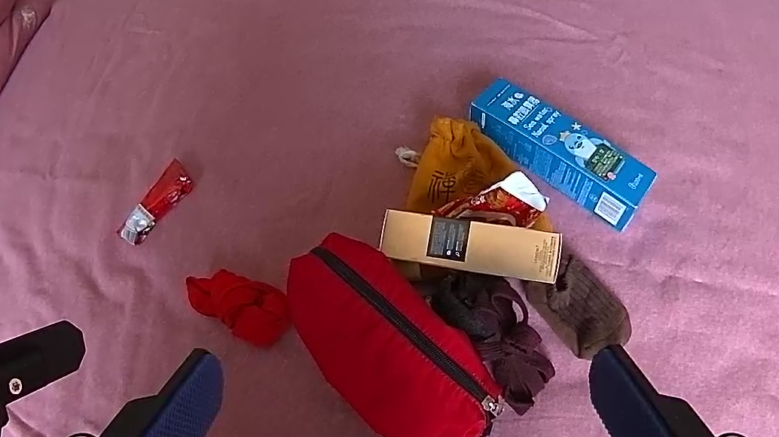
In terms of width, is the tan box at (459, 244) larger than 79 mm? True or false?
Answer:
False
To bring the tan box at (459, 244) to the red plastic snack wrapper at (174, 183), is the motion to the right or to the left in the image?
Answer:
Left
